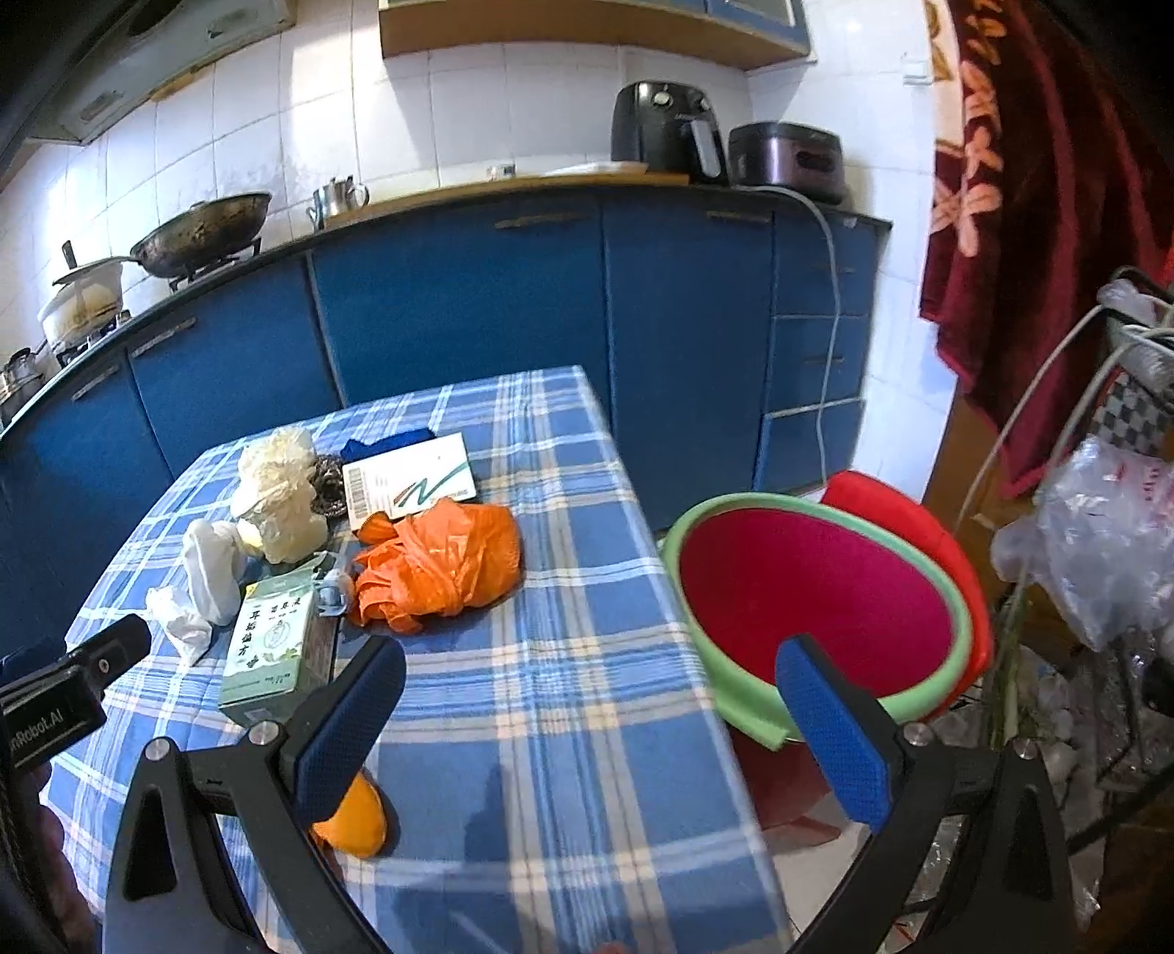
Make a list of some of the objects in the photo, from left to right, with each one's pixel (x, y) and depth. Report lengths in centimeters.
- white crumpled tissue: [214, 558], 20.6 cm
- white crumpled tissue: [275, 494], 21.9 cm
- green cardboard box: [280, 650], 17.3 cm
- white box: [410, 479], 28.5 cm
- orange plastic bag: [448, 557], 21.8 cm
- green plastic bucket: [751, 703], 22.1 cm
- rice cooker: [808, 161], 69.7 cm

